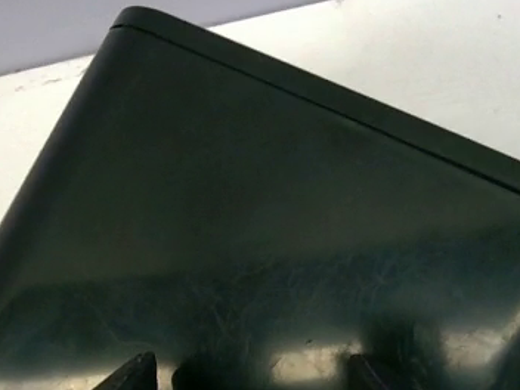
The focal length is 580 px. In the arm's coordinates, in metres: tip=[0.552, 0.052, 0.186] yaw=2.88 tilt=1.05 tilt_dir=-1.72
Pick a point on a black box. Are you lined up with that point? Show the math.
Black box: at (296, 203)
Spot straight below the gripper: (257, 371)
Gap right in the picture ~ 0.011 m
Gap up in the picture ~ 0.047 m
Picture right, in the arm's axes = (cos(yaw), sin(yaw)) = (cos(2.88), sin(2.88)) = (-0.966, 0.259)
Picture up, in the arm's axes = (-sin(yaw), cos(yaw)) = (-0.259, -0.966)
Move = gap right * picture right + gap up * picture up = 0.011 * (-0.966, 0.259) + 0.047 * (-0.259, -0.966) = (-0.023, -0.043) m
New position = tip + move = (0.552, 0.052) + (-0.023, -0.043) = (0.529, 0.009) m
Length of the move = sqrt((-0.023)**2 + (-0.043)**2) = 0.049 m
Lined up (within 0.02 m)? 0.049 >= 0.02, so no
